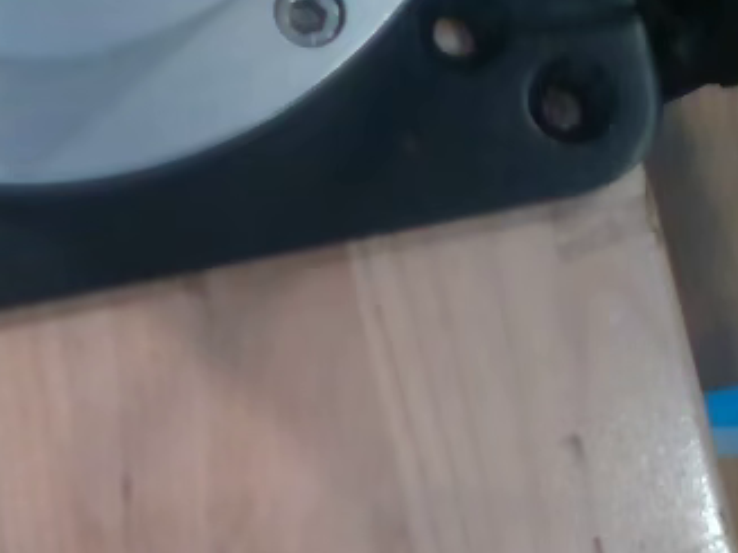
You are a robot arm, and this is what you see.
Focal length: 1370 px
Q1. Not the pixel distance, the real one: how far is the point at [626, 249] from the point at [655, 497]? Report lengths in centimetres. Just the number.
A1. 3.4

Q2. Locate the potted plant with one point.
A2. not visible

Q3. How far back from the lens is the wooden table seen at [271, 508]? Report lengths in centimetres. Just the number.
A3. 18.2

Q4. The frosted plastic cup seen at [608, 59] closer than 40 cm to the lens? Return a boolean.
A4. not in view

